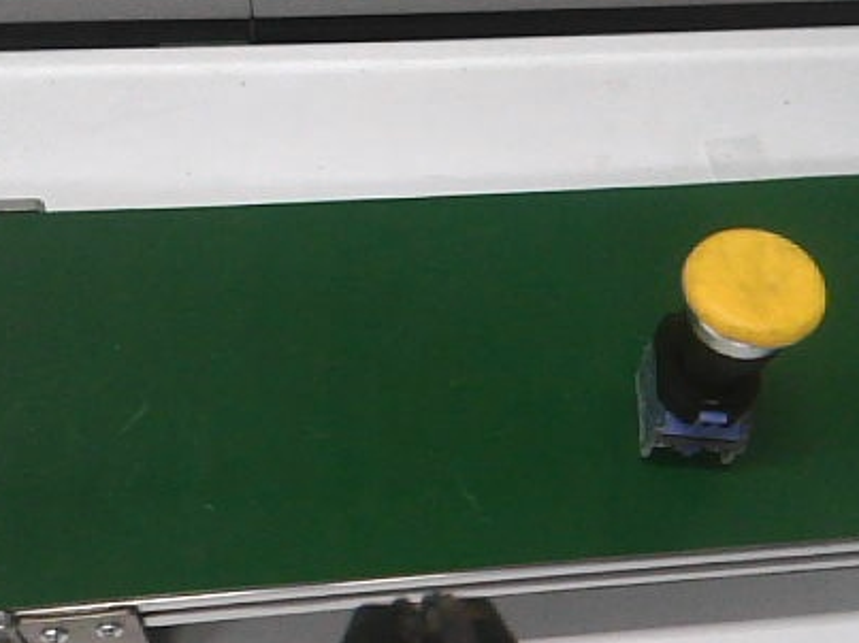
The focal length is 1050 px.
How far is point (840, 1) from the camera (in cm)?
55.4
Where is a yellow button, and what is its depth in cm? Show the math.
Location: (753, 286)
Opposite edges: (691, 255), (818, 319)
Span in the image = sqrt((818 - 691)**2 + (319 - 255)**2) = 142 px
Actual span ~ 3.7 cm
Distance = focal length * actual span / span in the image = 1050 * 3.7 / 142 = 27.4 cm
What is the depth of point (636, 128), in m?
0.510
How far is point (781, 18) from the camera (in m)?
0.555
